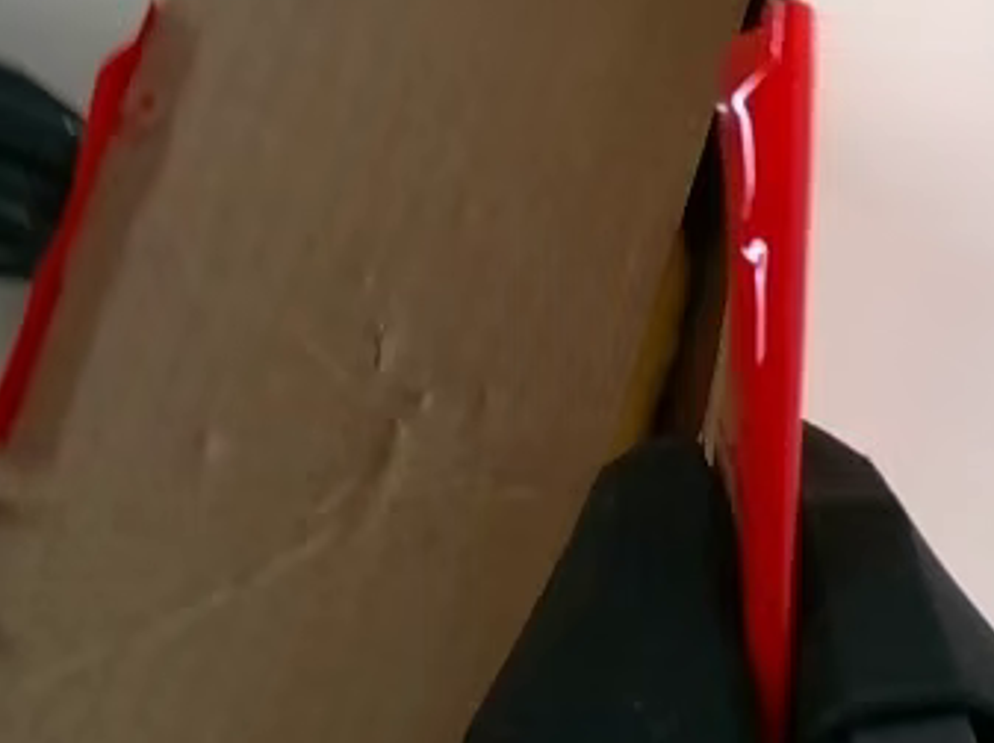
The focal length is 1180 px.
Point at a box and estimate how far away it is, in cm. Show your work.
Position in the image: (249, 561)
Endpoints: (77, 241), (617, 421)
Size in the image = sqrt((617 - 77)**2 + (421 - 241)**2) = 569 px
True size ~ 5.7 cm
Distance = focal length * true size / size in the image = 1180 * 5.7 / 569 = 11.8 cm
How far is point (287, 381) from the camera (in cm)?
11.4
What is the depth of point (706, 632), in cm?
6.3
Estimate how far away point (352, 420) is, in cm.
11.4
